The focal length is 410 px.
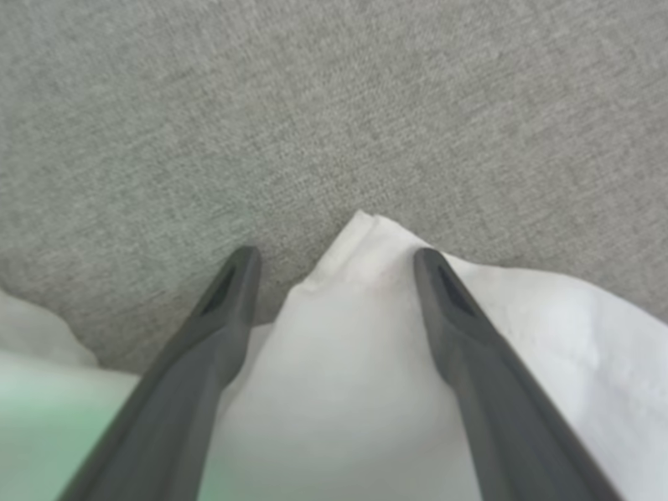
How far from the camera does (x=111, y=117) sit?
100 millimetres

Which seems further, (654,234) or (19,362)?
(654,234)

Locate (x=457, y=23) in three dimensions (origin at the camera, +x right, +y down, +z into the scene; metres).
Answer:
(0.031, -0.057, 0.098)

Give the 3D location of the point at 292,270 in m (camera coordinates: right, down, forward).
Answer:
(-0.010, 0.005, 0.103)

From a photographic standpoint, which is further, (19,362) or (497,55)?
(497,55)

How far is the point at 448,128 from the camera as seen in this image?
100mm

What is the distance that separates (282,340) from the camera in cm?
9.7

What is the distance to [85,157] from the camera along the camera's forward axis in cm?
10.1

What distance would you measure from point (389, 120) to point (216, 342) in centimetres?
6.5

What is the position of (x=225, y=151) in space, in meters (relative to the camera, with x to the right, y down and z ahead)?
(-0.027, -0.024, 0.101)

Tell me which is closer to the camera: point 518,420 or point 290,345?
point 518,420

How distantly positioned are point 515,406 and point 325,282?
51mm

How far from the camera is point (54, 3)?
99 mm

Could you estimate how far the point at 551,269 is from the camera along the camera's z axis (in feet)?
0.339

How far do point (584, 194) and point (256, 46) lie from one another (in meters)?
0.091

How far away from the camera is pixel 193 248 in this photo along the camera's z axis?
0.103 m

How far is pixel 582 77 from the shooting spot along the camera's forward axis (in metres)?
0.099

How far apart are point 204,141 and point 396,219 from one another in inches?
2.01

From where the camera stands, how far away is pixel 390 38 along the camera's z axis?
99 millimetres

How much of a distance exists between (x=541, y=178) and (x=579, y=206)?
1.2 cm
